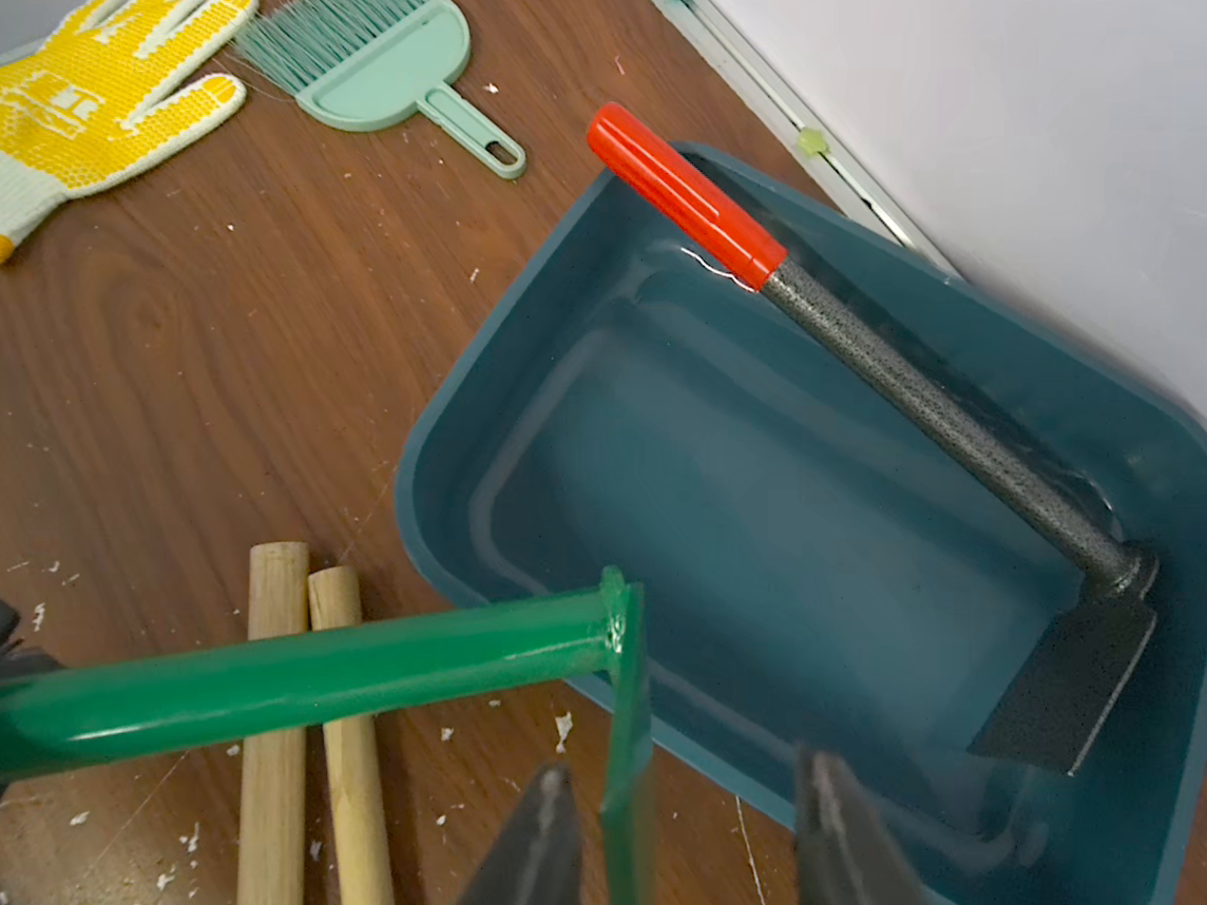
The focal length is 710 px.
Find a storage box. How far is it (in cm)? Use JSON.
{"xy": [715, 479], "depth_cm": 38.9}
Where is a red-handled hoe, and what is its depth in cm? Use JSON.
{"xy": [935, 424], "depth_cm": 35.7}
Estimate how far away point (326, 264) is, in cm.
42.6
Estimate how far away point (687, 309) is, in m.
0.42
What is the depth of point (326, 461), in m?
0.38
